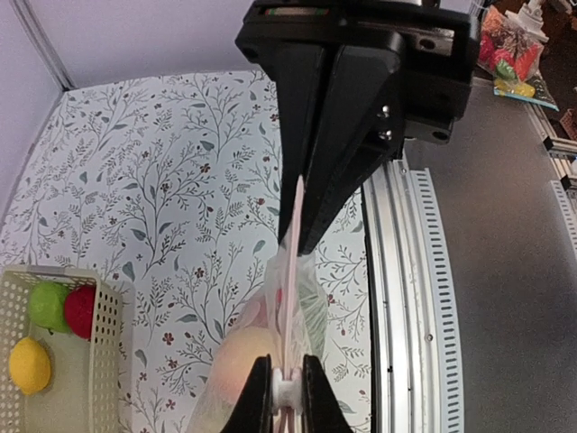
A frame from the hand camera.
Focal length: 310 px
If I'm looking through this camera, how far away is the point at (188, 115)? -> 22.0 inches
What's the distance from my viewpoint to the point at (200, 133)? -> 21.1 inches
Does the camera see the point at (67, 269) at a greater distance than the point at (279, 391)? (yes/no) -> yes
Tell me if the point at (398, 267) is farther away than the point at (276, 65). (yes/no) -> yes
